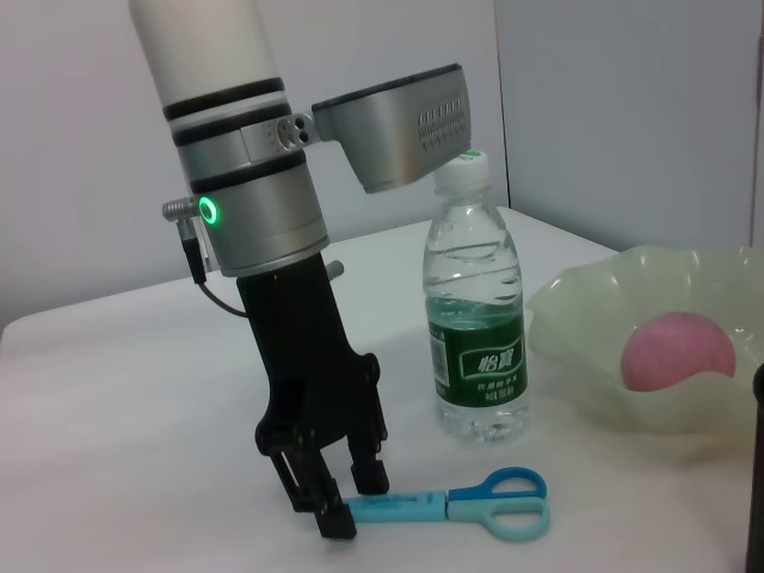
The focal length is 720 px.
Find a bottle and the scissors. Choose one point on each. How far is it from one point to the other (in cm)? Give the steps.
Bottle: pixel (473, 281), depth ≈ 42.1 cm
Scissors: pixel (479, 504), depth ≈ 39.7 cm
Offset in the image plane ≈ 12.2 cm
Depth offset = 42.1 - 39.7 = 2.4 cm
Total distance = √(offset in the image plane² + depth offset²) = √(12.2² + 2.4²) = 12.4 cm
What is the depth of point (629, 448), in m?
0.44
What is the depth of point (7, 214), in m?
0.77
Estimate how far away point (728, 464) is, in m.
0.41
